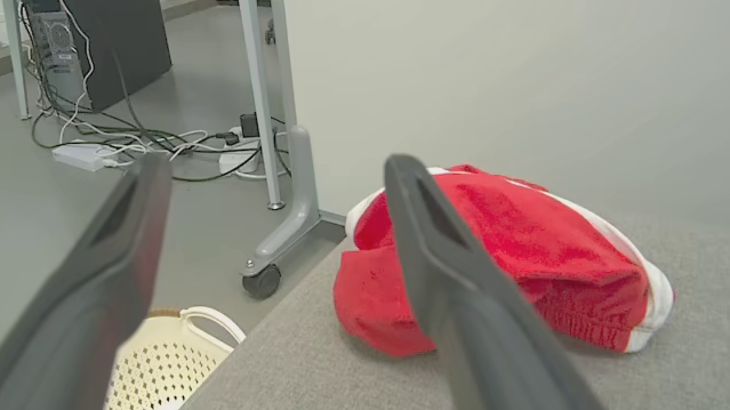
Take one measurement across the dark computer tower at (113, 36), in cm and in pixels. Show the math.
Real size ≈ 44.4 cm
Endpoints: (38, 53), (164, 25)
Apparent size = √((164 - 38)² + (53 - 25)²) = 129 px
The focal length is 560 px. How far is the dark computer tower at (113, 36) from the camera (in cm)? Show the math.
Distance = focal length · real size / apparent size = 560 · 44.4 / 129 = 192.7 cm
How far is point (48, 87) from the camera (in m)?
1.88
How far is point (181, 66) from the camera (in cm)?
228.2
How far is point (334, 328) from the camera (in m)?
0.36
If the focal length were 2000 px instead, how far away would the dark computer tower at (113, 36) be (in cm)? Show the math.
Distance = focal length · real size / apparent size = 2000 · 44.4 / 129 = 688.4 cm
